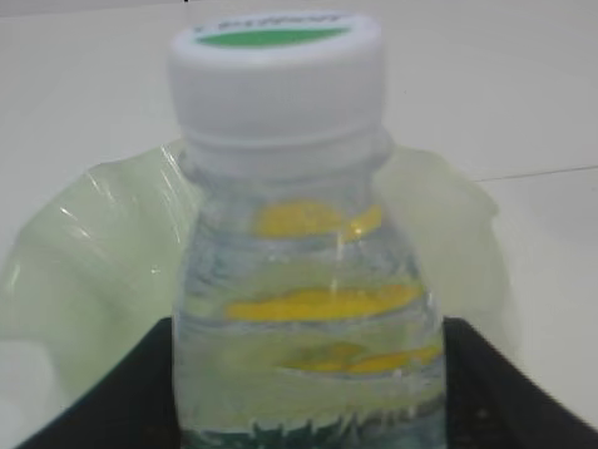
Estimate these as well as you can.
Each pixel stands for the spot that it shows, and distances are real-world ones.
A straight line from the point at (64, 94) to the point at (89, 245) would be 34.1 cm long.
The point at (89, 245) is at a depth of 30.3 cm.
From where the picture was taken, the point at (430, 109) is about 50.9 cm away.
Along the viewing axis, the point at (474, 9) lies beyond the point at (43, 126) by 21.8 cm.
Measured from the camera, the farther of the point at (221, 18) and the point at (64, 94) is the point at (221, 18).
